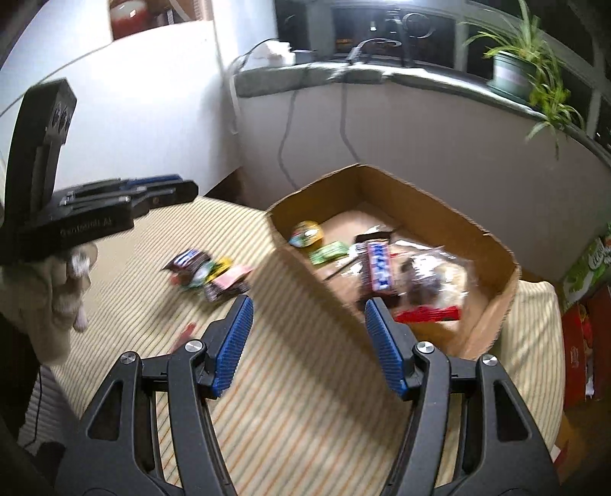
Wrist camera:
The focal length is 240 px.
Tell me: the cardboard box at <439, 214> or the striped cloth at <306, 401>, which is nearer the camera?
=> The striped cloth.
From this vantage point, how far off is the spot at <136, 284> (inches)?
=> 10.8 inches.
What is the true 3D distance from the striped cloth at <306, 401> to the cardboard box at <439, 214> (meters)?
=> 0.247 meters.
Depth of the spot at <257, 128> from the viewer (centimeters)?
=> 60.9 centimeters.
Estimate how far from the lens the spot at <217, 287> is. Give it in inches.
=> 9.9 inches.
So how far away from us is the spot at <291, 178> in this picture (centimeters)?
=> 67.6 centimeters.
